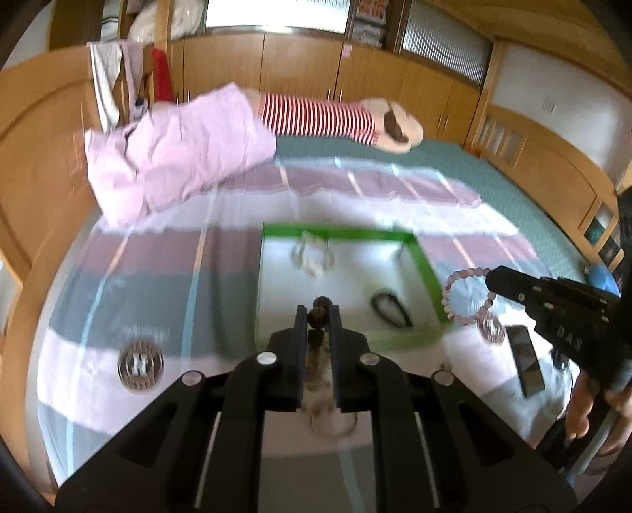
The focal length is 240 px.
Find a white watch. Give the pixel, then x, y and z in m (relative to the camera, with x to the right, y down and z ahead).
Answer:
(311,254), at (-0.006, 0.006, 0.408)

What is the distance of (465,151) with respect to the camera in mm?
1337

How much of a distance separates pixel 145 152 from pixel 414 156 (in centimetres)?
104.3

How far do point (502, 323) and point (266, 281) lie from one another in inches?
19.07

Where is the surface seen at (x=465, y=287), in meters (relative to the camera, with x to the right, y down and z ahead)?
(0.312, 0.076, 0.434)

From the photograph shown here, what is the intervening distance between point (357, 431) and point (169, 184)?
1.921 ft

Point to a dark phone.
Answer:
(525, 362)

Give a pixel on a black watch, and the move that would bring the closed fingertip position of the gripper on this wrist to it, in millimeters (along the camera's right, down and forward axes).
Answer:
[389, 310], offset (123, 64, 252)

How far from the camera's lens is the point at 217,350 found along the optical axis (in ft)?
0.964

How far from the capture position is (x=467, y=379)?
299 mm

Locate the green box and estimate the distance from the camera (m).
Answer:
[425, 260], 0.389 m

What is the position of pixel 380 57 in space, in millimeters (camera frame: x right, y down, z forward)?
(346, -1026, 948)

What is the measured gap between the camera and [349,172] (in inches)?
28.71

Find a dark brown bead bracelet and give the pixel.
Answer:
(318,315)

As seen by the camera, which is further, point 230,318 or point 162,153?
point 162,153

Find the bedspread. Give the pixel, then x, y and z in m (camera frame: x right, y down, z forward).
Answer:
[157,284], at (-0.274, 0.059, 0.355)

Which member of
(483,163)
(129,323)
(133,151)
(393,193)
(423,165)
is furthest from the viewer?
(483,163)

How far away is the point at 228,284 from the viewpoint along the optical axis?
38.3cm

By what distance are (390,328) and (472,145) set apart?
1687mm

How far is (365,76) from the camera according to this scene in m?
1.023

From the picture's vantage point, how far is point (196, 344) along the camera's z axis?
29.7cm

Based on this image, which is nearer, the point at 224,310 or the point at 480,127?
the point at 224,310

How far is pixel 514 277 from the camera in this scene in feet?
0.449
